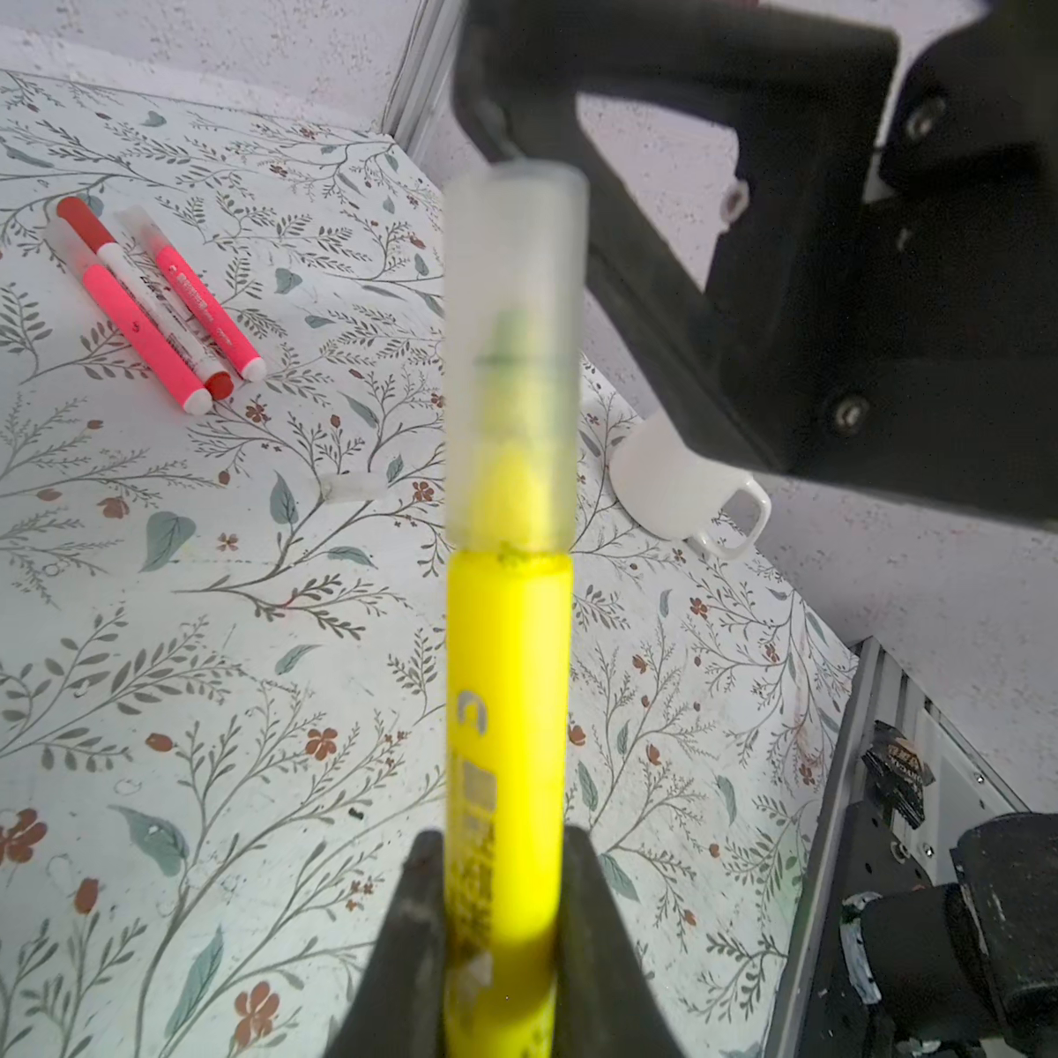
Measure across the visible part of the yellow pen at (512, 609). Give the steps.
Actual size ≈ 1.3 cm
Opposite edges: (448, 608), (570, 610)
Size in the image = √((570 - 448)² + (610 - 608)²) = 122 px
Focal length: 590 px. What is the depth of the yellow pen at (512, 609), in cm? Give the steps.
Depth = focal length × actual size / size in the image = 590 × 1.3 / 122 = 6.3 cm
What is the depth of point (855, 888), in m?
0.37
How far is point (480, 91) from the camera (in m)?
0.07
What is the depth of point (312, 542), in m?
0.32
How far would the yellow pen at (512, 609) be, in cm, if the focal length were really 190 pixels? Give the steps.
Depth = focal length × actual size / size in the image = 190 × 1.3 / 122 = 2.0 cm
